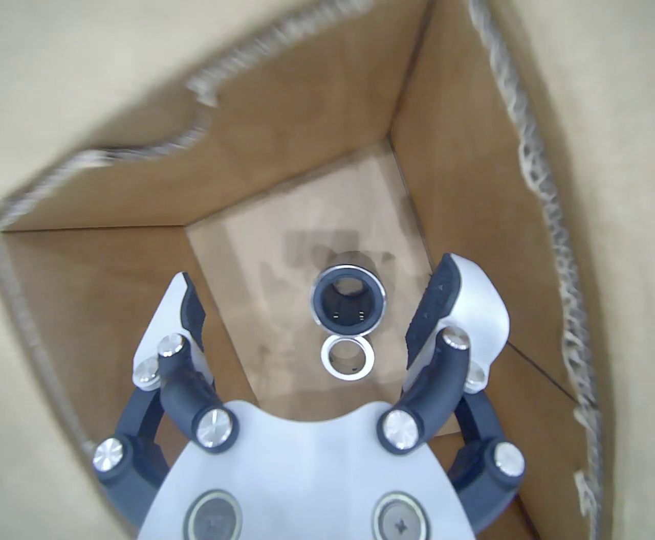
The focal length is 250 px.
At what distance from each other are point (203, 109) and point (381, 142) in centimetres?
15.9

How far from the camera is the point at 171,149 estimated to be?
0.364ft

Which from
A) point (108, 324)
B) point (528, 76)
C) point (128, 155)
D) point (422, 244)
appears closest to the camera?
point (528, 76)

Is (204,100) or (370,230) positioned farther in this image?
(370,230)

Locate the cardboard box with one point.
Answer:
[460, 127]

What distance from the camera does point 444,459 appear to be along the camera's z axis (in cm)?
21.6

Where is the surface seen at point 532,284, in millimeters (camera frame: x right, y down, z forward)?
(76, 9, 82)

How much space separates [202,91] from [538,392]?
7.28 inches

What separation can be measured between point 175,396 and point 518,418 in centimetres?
18.1

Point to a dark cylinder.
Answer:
(348,300)

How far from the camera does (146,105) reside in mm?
81

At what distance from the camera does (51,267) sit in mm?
136

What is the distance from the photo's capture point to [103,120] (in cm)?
8.2

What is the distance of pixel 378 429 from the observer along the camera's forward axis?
0.182 feet

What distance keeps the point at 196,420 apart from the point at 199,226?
23.1 centimetres

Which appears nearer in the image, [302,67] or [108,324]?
[302,67]

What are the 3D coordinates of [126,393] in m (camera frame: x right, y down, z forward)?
(-0.127, 0.089, 0.152)

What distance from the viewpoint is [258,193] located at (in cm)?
23.6

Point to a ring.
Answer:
[325, 358]

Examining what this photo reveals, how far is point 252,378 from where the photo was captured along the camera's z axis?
0.270 metres
